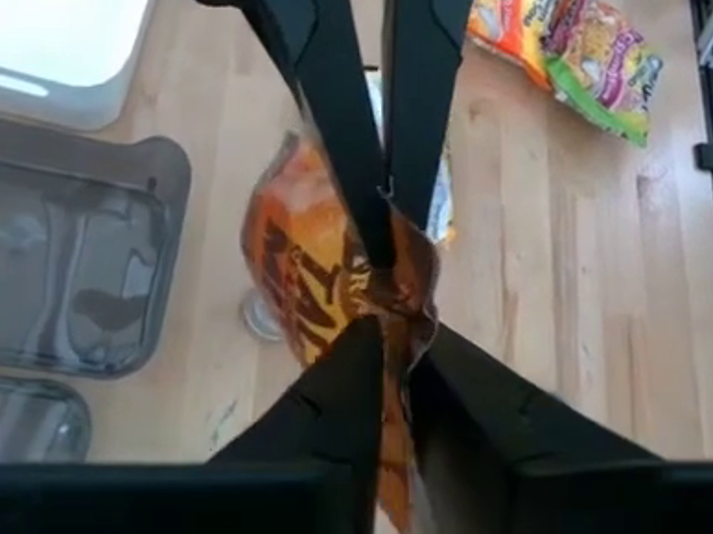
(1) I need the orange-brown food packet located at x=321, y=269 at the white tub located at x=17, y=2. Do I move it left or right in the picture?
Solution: Left
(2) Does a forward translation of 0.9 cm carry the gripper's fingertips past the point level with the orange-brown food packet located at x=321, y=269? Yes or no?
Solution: No
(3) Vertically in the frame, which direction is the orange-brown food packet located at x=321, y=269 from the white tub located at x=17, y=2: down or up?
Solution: Down
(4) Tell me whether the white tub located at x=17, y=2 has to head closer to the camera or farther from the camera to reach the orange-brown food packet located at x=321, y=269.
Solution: Closer
